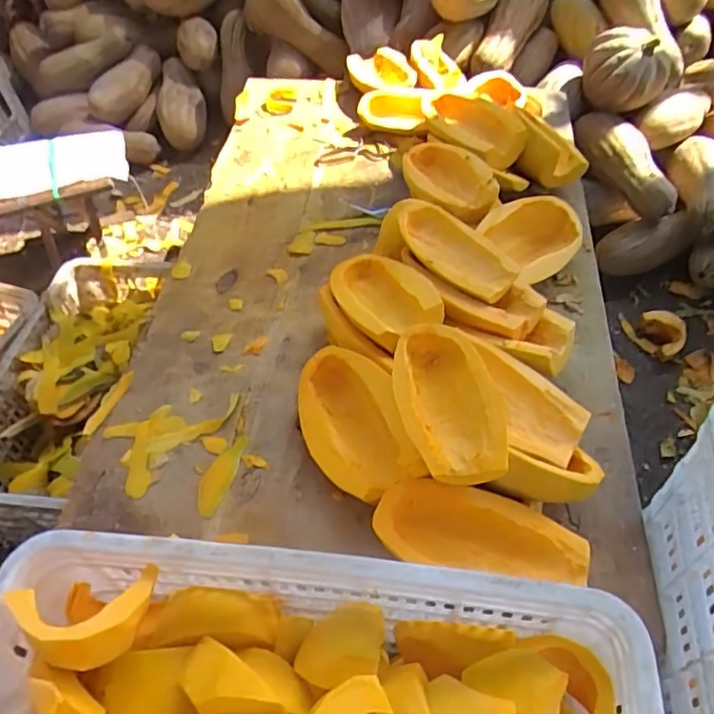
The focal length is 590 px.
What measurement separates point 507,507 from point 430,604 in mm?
185

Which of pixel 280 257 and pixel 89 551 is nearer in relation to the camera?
pixel 89 551

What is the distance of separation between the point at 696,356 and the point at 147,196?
1.469 metres

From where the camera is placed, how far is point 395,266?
830 mm

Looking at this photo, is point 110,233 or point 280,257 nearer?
point 280,257

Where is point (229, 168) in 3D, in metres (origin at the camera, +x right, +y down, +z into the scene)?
(-0.260, -0.386, 1.219)

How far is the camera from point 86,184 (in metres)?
1.312

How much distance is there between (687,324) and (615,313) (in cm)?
14.6

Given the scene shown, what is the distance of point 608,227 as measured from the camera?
1407mm

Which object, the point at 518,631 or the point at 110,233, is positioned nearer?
the point at 518,631

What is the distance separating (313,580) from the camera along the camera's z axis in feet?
1.639

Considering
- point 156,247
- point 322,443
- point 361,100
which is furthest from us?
point 156,247

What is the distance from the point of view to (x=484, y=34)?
1.359 m

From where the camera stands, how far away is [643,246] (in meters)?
1.282

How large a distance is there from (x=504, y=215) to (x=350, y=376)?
0.352 metres

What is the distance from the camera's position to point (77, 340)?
1.074 meters

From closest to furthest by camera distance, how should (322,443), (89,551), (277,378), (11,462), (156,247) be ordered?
(89,551)
(322,443)
(277,378)
(11,462)
(156,247)

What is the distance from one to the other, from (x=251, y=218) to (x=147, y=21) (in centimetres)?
112.0

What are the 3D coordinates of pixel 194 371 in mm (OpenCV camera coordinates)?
(-240, 21, 881)

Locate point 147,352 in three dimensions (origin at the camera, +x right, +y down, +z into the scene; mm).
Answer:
(-314, -7, 896)

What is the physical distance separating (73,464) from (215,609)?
554mm

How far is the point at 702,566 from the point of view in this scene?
556 mm

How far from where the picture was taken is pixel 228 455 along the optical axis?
0.785 metres
